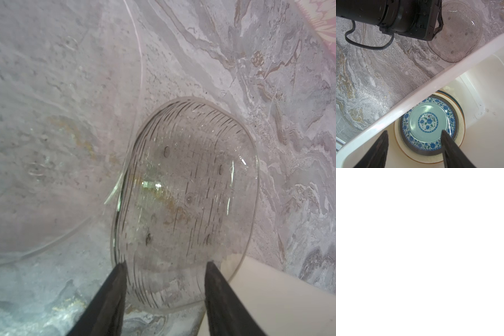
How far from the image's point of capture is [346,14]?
3.43 inches

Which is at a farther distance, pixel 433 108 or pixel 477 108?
pixel 477 108

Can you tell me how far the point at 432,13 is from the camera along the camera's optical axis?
138 mm

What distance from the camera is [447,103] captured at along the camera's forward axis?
24.2 cm

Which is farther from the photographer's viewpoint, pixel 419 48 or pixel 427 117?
pixel 419 48

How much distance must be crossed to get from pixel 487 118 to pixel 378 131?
321mm

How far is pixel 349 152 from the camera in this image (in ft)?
0.421

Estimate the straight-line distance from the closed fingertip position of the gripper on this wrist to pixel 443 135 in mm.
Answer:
29

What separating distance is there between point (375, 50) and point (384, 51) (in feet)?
0.098

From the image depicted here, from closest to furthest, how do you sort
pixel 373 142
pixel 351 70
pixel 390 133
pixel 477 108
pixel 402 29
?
pixel 402 29 < pixel 373 142 < pixel 390 133 < pixel 351 70 < pixel 477 108

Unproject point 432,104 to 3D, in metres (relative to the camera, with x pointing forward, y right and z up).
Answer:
(0.251, 0.031, -0.050)

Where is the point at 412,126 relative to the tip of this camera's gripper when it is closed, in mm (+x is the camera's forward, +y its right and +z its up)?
(162, -15, -58)

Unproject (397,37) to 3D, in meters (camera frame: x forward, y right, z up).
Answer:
(0.281, -0.070, 0.131)

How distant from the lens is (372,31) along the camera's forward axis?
0.275 metres

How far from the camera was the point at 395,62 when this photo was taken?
0.952 ft

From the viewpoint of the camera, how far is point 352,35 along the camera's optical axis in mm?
273

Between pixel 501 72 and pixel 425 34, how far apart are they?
156 mm

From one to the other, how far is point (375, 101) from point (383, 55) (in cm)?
14.4

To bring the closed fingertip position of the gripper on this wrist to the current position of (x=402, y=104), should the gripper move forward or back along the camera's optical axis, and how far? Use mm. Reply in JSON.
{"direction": "forward", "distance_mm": 27}

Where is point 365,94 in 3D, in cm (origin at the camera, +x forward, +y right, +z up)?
(29.8, -18.0, -3.1)

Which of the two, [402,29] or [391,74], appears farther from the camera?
[391,74]

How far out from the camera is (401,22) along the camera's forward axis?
13.4cm

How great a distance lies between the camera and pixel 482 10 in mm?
283

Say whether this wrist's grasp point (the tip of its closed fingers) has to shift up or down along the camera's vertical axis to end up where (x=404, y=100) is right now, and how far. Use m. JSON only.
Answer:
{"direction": "up", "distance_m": 0.028}

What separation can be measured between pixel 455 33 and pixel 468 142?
0.301 metres

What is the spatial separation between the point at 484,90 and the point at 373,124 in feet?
0.937

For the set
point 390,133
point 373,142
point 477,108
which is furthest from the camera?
point 477,108
